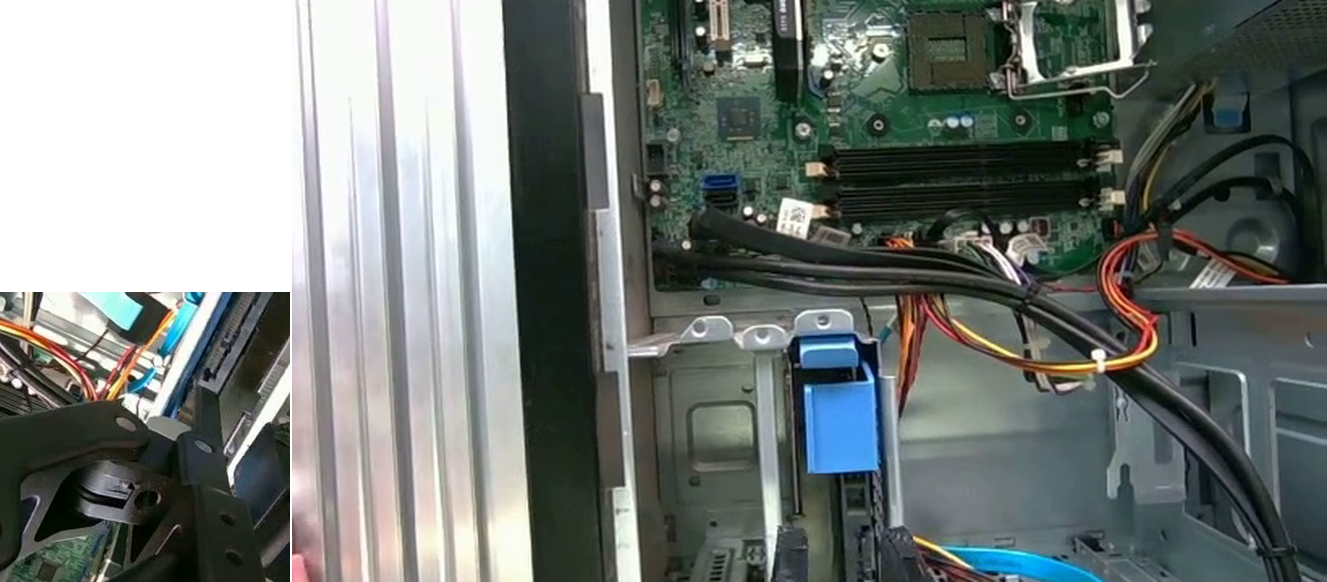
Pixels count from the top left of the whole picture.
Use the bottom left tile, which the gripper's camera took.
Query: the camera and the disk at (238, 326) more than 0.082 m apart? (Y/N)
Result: Y.
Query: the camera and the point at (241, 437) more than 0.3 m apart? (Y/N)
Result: N.
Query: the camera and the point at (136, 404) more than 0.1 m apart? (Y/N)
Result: Y.
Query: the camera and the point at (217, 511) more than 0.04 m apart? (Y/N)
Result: Y.
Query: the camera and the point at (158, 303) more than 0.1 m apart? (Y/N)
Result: Y.
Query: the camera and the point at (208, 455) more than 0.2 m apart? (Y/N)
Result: N.
